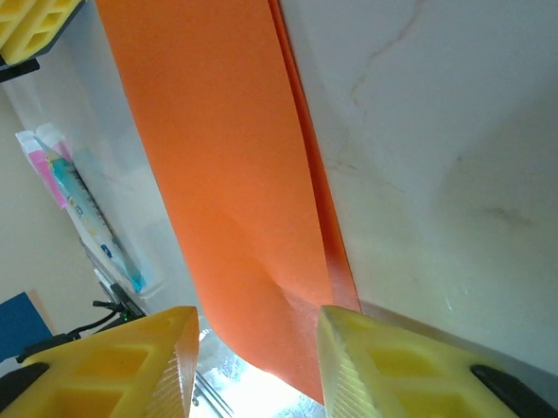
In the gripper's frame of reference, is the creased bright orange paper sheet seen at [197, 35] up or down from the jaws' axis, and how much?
Up by 6.5 centimetres
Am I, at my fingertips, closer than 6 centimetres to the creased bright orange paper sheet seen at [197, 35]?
Nope
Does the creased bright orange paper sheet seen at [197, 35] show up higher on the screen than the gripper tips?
Yep
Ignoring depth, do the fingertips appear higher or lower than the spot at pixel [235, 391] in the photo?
Higher
